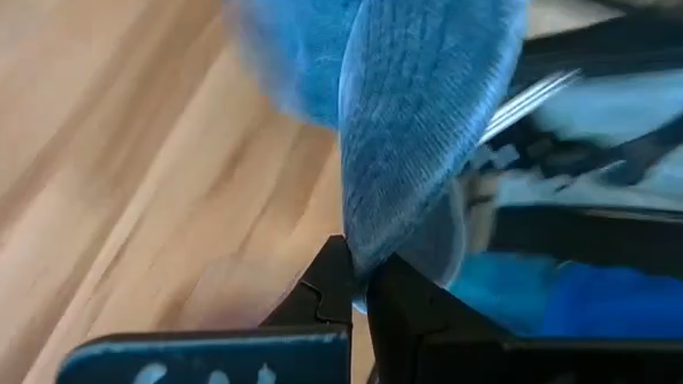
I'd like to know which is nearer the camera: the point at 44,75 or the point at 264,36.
point at 44,75
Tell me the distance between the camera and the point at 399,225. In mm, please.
90
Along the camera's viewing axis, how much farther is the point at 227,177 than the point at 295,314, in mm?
220
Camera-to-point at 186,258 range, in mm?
267
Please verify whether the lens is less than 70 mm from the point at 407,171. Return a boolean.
false
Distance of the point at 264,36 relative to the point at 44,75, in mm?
149
